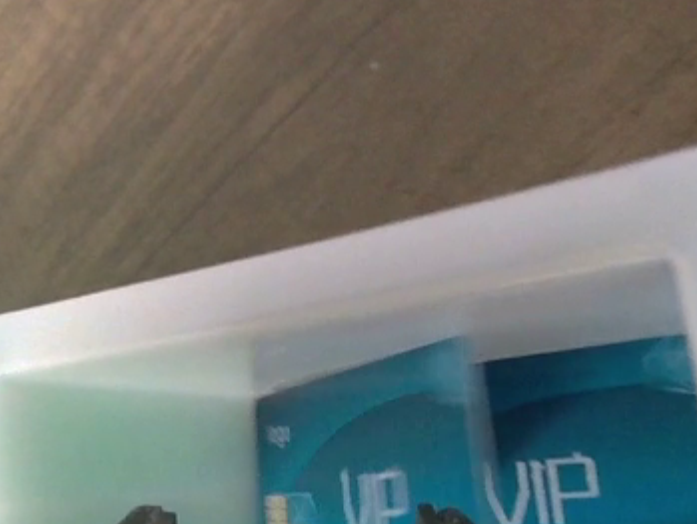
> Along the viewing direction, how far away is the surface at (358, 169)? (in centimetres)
18.9 cm
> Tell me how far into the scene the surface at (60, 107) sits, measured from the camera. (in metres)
0.245 m
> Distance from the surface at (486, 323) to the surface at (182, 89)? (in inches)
5.6 in
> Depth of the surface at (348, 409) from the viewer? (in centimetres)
15.3 cm
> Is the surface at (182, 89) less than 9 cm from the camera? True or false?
false
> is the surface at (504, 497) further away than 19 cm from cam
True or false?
false
